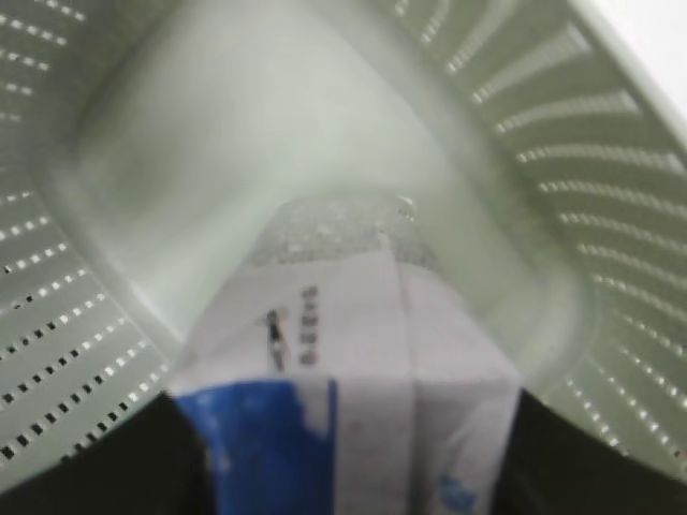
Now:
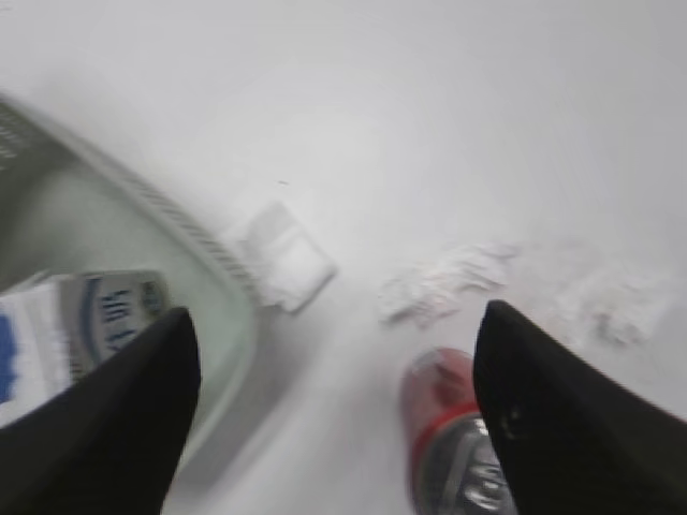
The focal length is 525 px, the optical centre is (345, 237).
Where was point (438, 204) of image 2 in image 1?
out of view
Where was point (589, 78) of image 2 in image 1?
out of view
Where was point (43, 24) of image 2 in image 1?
out of view
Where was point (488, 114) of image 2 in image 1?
out of view
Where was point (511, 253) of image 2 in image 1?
out of view
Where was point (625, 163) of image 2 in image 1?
out of view
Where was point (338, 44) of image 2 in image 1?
out of view
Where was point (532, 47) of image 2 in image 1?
out of view
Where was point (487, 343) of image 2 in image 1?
on the gripper
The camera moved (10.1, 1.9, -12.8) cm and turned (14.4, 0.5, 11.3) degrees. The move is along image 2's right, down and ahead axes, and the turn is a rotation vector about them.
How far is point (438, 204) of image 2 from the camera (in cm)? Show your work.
In image 1: out of view, so can't triangulate
Depth by eye ≈ 33.1 cm
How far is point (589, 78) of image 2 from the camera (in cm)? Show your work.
In image 1: out of view, so can't triangulate
Depth by eye ≈ 33.0 cm
